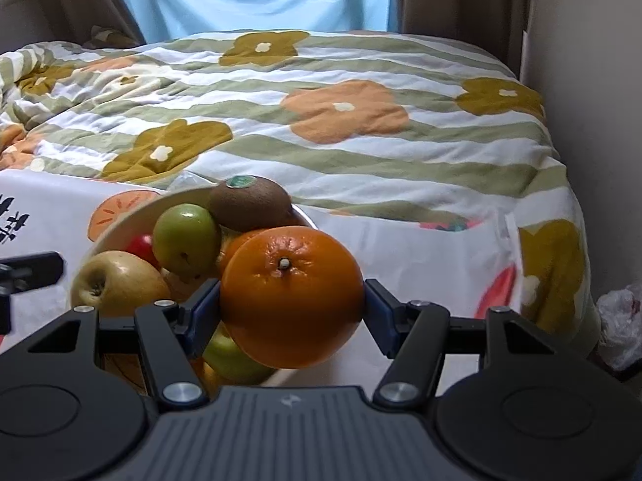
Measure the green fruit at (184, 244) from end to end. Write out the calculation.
Real size ≈ 5.3 cm
Opposite edges: (174, 273), (198, 206)
Apparent size = sqrt((198 - 174)^2 + (273 - 206)^2) = 71 px
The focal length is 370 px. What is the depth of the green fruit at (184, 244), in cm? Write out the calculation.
Depth = focal length * real size / apparent size = 370 * 5.3 / 71 = 27.6 cm
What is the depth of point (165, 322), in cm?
8.7
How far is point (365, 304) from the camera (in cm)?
12.2
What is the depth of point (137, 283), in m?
0.212
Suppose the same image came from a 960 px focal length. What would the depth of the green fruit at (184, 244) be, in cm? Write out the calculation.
Depth = focal length * real size / apparent size = 960 * 5.3 / 71 = 71.7 cm
